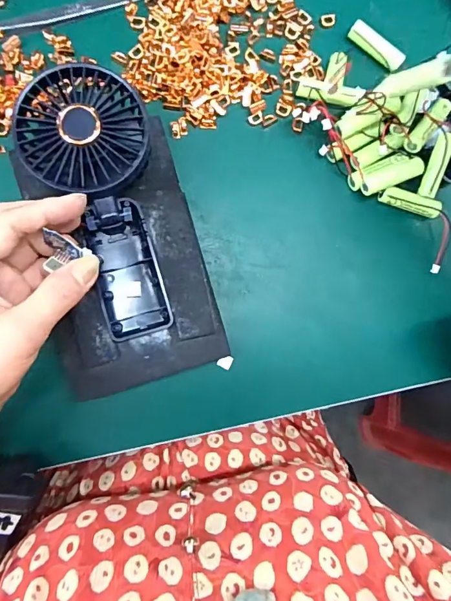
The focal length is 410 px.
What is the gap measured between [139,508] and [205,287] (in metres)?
0.16

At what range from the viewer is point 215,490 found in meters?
0.29

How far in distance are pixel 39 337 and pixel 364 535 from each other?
0.734ft

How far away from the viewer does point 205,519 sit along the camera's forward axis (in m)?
0.27

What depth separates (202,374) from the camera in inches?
12.81

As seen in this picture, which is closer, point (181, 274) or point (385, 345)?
point (181, 274)

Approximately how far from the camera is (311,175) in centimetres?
33.8

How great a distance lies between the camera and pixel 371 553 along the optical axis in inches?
9.33

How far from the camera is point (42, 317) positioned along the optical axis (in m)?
0.22

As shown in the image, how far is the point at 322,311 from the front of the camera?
0.34m

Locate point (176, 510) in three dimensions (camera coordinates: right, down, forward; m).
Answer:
(-0.033, 0.142, 0.276)

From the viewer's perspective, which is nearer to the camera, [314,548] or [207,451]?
[314,548]

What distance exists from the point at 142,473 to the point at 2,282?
0.633 ft

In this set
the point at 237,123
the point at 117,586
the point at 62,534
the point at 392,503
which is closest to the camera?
the point at 117,586

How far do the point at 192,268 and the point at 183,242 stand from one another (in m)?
0.02

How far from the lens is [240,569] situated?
9.53 inches

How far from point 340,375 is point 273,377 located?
0.177 feet

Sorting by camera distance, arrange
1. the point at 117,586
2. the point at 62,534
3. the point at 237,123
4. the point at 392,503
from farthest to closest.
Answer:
the point at 392,503, the point at 237,123, the point at 62,534, the point at 117,586

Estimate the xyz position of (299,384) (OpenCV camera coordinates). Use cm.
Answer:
(6.1, 6.9, 33.5)

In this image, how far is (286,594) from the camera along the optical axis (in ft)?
0.74

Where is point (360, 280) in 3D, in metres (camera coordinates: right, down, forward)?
(0.112, -0.016, 0.338)

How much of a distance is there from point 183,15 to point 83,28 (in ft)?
0.26

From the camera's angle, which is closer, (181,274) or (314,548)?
(314,548)
